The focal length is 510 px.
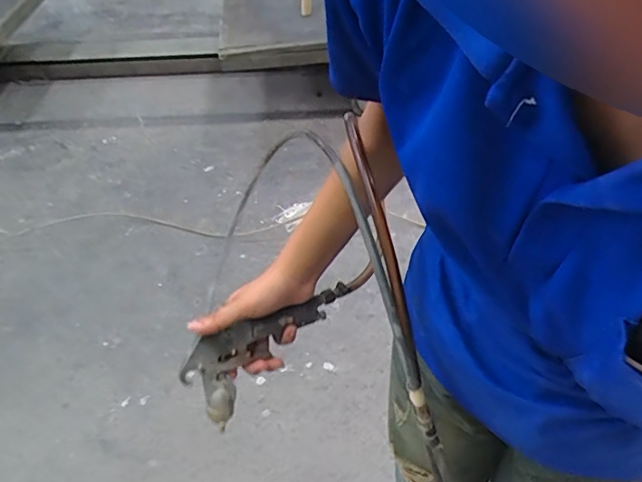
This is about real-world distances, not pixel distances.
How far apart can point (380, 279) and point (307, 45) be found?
2.109 metres

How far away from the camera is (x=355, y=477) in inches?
48.25

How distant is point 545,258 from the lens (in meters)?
0.268

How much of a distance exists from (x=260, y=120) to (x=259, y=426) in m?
1.645

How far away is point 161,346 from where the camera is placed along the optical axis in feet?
4.873

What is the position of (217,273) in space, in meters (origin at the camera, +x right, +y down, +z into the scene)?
(-0.339, 0.106, 1.663)

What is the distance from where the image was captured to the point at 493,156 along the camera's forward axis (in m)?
0.261

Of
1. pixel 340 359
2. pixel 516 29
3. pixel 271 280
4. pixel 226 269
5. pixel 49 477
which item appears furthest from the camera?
pixel 226 269

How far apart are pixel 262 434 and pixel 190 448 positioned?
18.1cm

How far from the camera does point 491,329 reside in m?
0.405

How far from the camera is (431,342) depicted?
1.600 feet

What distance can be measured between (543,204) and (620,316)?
63 millimetres

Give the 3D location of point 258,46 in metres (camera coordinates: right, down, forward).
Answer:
(-0.284, -0.883, 2.302)

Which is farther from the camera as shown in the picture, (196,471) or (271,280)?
(196,471)

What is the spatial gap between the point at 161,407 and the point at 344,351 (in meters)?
0.520

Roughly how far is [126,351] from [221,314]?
42.34 inches

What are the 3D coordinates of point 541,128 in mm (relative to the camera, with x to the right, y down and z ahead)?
(98, -50, 224)

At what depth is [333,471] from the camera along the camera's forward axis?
1.240 meters

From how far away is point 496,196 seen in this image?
10.76 inches

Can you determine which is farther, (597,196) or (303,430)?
(303,430)

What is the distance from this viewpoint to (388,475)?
3.966 ft

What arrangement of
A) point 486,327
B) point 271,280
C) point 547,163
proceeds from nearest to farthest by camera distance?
point 547,163, point 486,327, point 271,280

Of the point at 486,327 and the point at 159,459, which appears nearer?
the point at 486,327
